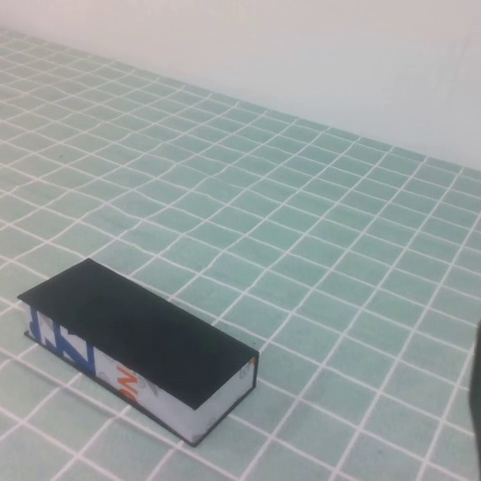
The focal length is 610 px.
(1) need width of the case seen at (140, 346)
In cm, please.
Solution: It's about 7.4cm across.
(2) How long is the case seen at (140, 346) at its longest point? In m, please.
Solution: 0.172m end to end.
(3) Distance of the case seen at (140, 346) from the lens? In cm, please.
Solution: Roughly 42.7cm.
